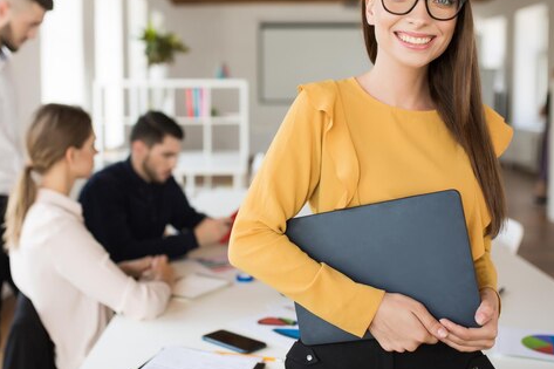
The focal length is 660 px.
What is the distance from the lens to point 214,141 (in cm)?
1352

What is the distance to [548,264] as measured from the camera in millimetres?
5190

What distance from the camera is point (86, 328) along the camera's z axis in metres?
1.86

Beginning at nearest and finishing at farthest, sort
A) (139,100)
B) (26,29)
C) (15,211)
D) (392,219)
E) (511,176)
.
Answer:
(392,219)
(15,211)
(26,29)
(139,100)
(511,176)

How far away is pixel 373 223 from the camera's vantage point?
101 centimetres

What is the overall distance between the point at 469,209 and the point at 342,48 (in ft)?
40.3

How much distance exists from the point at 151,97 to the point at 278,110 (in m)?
4.69

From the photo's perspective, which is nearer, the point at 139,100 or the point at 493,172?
the point at 493,172

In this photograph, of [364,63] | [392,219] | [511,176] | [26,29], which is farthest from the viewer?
[364,63]

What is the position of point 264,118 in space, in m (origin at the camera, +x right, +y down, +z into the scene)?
(-0.26, -1.32, 13.35)

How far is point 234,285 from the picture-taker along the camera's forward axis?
6.98 feet

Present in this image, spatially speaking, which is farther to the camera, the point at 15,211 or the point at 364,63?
the point at 364,63

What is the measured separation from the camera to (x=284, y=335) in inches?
65.4

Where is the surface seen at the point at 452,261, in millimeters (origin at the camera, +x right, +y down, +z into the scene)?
(270, 118, 1028)

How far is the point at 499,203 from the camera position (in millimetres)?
1129

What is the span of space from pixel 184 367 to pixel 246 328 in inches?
11.9

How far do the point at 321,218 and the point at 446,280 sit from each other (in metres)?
0.21

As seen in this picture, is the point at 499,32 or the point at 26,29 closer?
the point at 26,29

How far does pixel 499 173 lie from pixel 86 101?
18.7 feet

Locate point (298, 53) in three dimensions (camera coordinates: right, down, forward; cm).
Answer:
(42, -259, 1305)

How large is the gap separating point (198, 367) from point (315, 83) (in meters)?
0.71

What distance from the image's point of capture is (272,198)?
1013mm

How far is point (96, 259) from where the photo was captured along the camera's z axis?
179 cm
